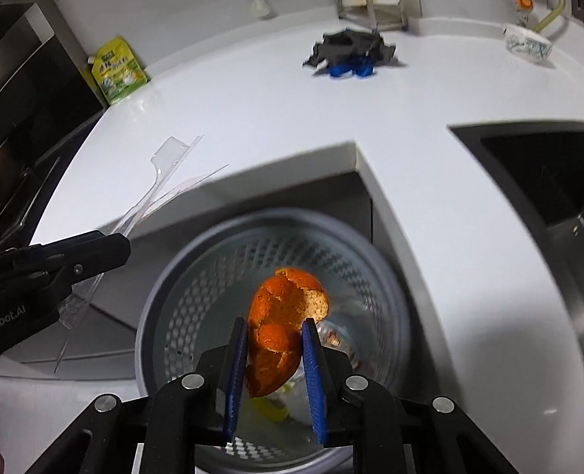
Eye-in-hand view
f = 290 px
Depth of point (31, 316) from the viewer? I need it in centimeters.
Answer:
5.9
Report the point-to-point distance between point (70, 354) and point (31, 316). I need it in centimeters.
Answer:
93.2
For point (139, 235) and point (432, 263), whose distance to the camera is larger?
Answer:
point (139, 235)
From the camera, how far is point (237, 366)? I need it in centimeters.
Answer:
8.3
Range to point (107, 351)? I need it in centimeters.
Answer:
63.8
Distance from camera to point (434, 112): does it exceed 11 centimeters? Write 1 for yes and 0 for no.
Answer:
1
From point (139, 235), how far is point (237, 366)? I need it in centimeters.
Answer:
26.8
